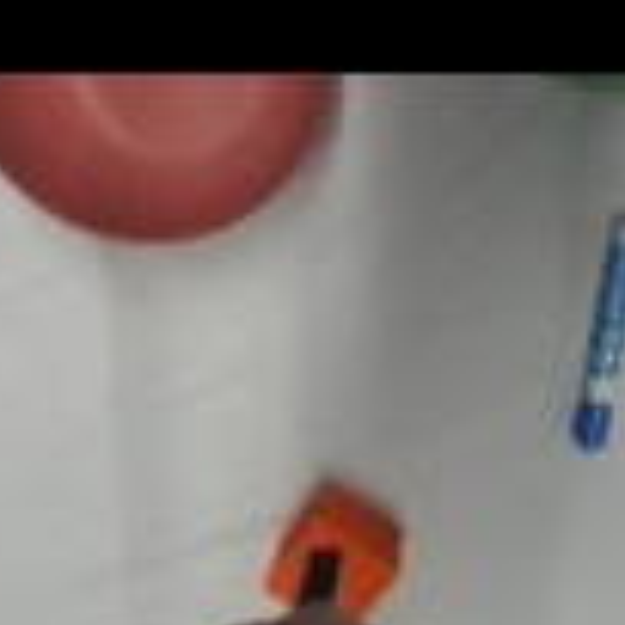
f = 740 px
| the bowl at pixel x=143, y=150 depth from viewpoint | 41 centimetres |
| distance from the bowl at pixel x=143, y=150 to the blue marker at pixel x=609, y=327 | 25 centimetres |
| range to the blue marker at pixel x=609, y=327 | 38 centimetres |
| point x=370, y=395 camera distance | 42 centimetres |
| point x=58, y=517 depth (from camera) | 45 centimetres |
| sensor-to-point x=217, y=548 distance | 44 centimetres |
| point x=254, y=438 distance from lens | 43 centimetres |
